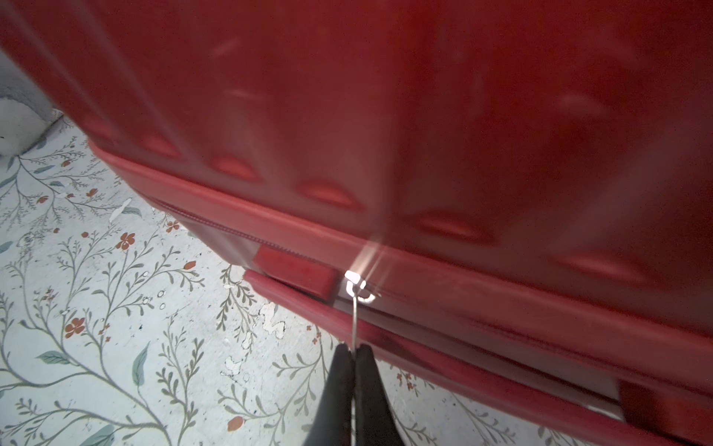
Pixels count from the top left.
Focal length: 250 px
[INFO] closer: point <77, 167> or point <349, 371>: Point <349, 371>
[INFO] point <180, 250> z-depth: 10 inches
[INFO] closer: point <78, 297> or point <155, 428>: Point <155, 428>
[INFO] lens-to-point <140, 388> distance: 7 inches
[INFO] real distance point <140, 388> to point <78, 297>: 4 inches
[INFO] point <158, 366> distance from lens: 8 inches
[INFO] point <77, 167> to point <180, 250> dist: 9 inches
